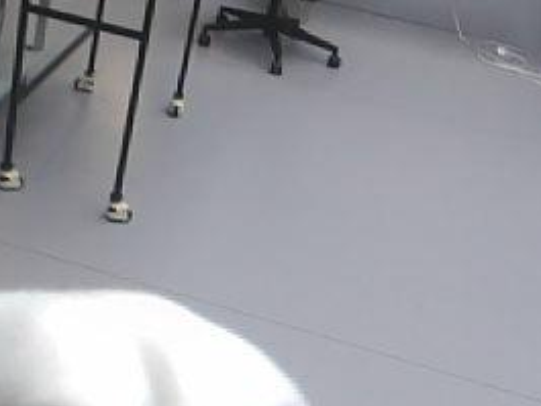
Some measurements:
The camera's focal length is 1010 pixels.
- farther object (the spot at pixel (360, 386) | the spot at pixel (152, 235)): the spot at pixel (152, 235)
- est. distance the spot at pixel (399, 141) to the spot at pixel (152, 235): 4 feet
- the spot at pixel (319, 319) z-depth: 9 feet
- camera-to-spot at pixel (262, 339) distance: 8 feet
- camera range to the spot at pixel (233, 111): 13 feet
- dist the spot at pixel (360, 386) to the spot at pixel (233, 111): 5 feet
